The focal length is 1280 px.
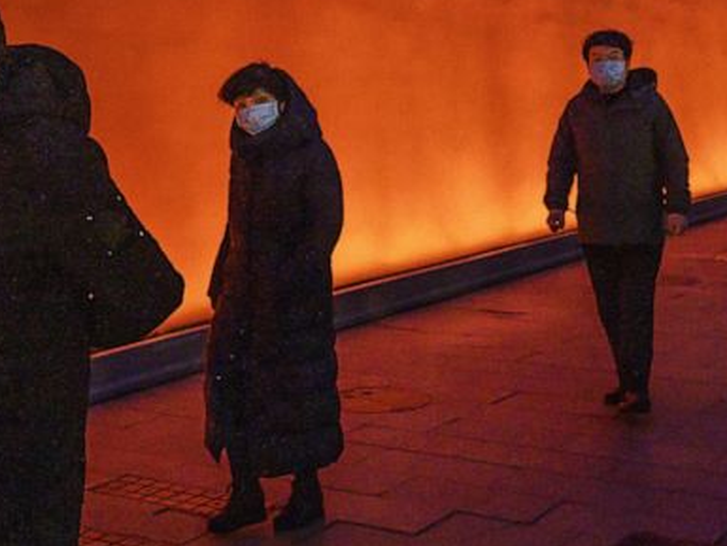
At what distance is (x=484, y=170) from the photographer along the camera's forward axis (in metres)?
10.8

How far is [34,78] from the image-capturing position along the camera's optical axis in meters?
2.42

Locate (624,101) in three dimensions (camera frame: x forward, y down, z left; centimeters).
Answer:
(607, -81, -122)

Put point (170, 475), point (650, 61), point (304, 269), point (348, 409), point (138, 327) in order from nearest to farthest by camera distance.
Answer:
point (138, 327)
point (304, 269)
point (170, 475)
point (348, 409)
point (650, 61)

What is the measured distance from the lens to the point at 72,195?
238 cm

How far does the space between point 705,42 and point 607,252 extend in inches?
359

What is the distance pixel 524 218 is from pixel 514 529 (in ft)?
22.6

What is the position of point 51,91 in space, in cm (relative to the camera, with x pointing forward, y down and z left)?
(244, -35, 61)

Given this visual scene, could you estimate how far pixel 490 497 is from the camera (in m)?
5.08

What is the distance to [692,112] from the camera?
14.2m

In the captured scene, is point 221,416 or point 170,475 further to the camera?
point 170,475

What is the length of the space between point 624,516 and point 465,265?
5.25 m

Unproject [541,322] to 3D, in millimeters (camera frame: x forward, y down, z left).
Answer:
(8740, 315, -1172)

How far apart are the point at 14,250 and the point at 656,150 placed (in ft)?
13.9

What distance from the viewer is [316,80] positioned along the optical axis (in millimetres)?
8790

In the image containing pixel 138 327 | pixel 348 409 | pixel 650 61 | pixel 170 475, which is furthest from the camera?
pixel 650 61

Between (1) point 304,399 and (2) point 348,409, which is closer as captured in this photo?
(1) point 304,399

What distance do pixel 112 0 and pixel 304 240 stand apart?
321 centimetres

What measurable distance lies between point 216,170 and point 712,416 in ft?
11.0

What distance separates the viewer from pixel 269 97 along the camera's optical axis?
14.5 feet

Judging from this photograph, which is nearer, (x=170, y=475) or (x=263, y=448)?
(x=263, y=448)

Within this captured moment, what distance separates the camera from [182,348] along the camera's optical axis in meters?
7.25

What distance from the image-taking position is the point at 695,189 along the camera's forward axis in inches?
565
